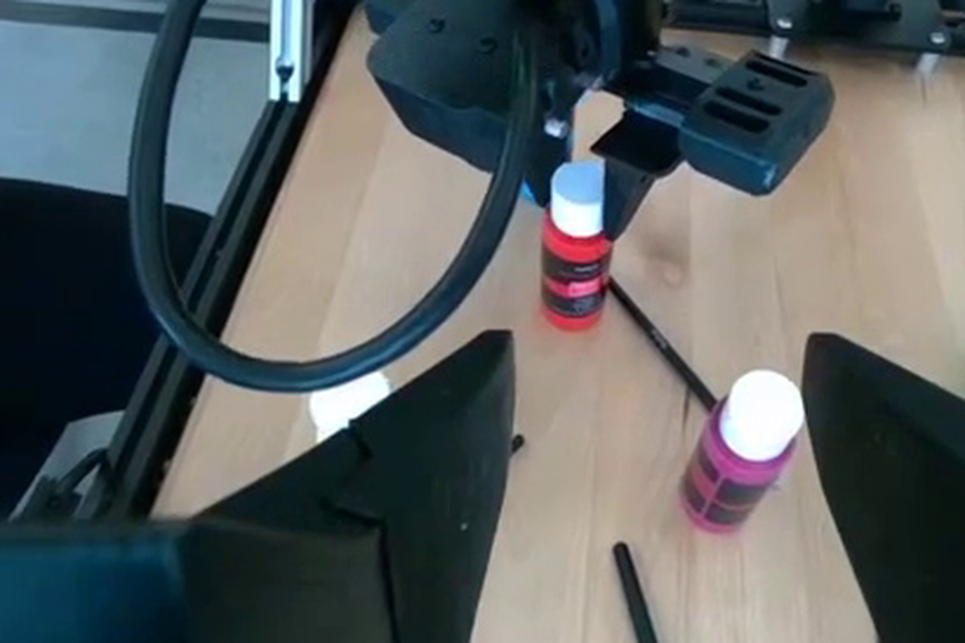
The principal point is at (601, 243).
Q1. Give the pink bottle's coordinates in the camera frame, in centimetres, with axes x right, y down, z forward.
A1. (5.3, 7.8, 27.4)

